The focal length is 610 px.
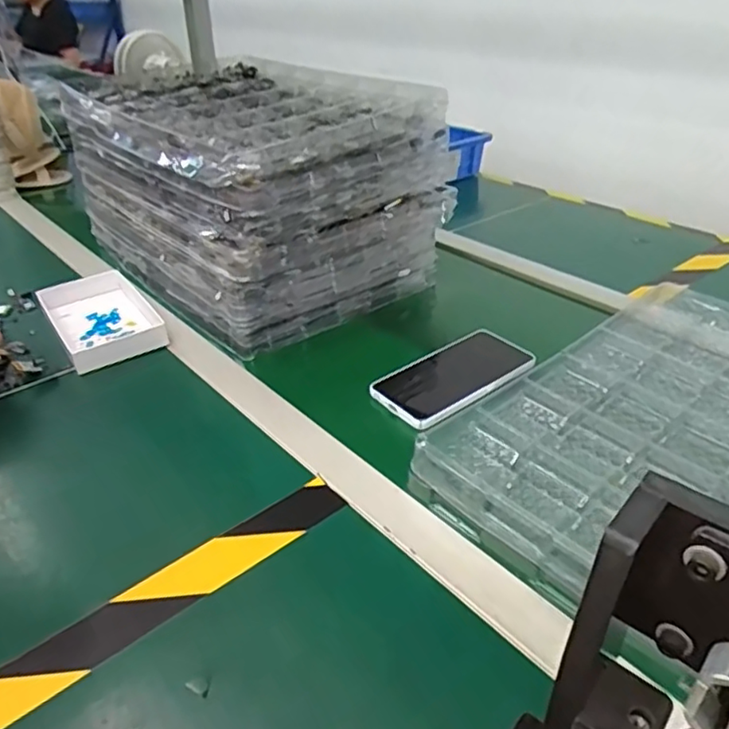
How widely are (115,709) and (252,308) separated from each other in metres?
0.393

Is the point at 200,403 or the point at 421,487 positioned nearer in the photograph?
the point at 421,487

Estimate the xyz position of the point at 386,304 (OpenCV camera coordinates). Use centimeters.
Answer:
(2.7, -7.5, 77.0)

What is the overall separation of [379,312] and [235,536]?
15.24 inches

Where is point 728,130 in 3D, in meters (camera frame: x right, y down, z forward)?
(1.034, -0.666, 1.745)

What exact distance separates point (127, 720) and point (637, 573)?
0.274 m

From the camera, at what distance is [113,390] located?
619 millimetres

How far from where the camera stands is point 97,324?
0.683 m

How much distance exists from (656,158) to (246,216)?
1.696m

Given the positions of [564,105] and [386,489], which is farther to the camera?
[564,105]

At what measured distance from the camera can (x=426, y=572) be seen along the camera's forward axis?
1.361ft

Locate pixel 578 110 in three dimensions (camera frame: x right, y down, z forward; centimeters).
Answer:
(62.8, -74.8, 180.8)

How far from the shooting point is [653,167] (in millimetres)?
1897

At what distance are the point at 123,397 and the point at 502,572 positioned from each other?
0.401 metres

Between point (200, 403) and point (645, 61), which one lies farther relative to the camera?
point (645, 61)

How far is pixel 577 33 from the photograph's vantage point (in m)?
1.584

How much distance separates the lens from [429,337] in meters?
0.816

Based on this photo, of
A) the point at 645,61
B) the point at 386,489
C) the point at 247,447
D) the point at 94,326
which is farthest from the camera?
the point at 645,61

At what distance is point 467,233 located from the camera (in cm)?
98.6

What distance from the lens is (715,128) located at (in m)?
1.761

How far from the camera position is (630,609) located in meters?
0.235

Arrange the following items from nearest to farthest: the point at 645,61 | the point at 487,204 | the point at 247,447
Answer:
1. the point at 247,447
2. the point at 487,204
3. the point at 645,61
